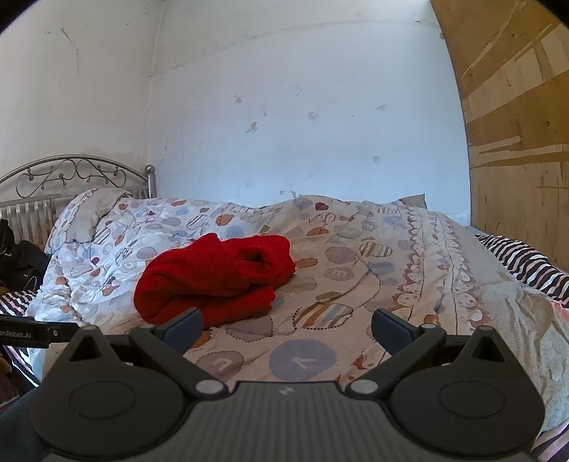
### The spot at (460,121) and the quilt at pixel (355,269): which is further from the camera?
The spot at (460,121).

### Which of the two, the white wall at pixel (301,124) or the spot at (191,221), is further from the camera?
The white wall at pixel (301,124).

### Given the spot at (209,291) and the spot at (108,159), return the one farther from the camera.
The spot at (108,159).

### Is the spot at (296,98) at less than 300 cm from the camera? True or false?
True.

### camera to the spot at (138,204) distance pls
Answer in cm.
97 cm.

